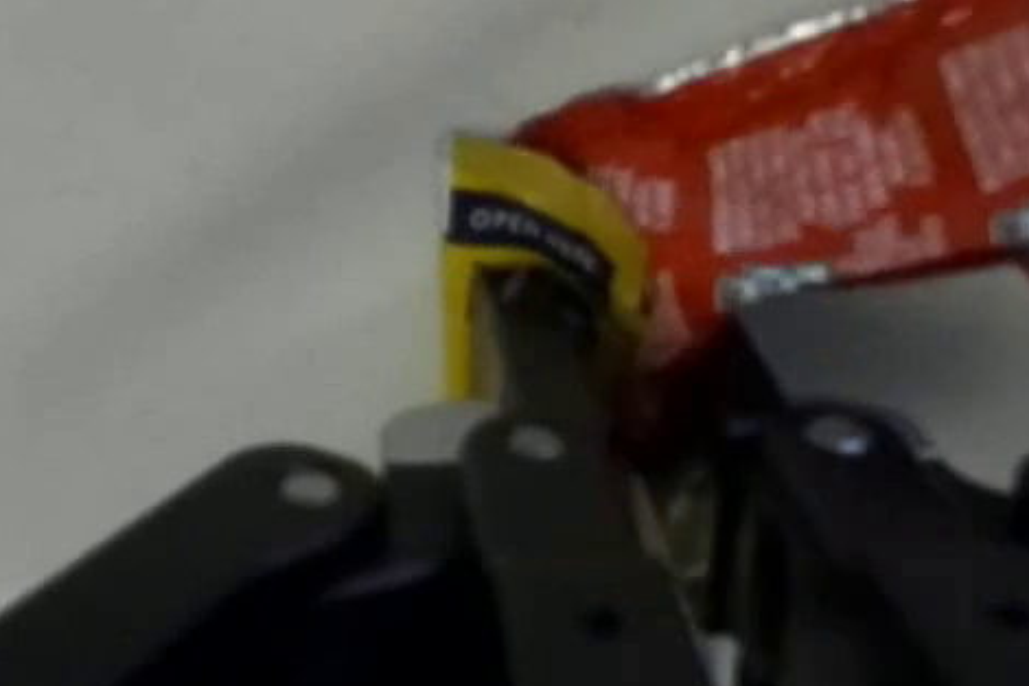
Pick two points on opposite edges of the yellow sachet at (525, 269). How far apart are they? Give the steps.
True size ≈ 2.1 cm
Opposite edges: (441, 269), (646, 269)
Size in the image = 646 - 441 = 205 px
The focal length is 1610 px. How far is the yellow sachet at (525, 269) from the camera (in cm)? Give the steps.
Depth = focal length · true size / size in the image = 1610 · 2.1 / 205 = 16.5 cm
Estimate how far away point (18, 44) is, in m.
0.17
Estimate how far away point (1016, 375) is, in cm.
17.6
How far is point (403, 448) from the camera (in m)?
0.14
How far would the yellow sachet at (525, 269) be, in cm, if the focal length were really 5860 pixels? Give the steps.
Depth = focal length · true size / size in the image = 5860 · 2.1 / 205 = 60.0 cm
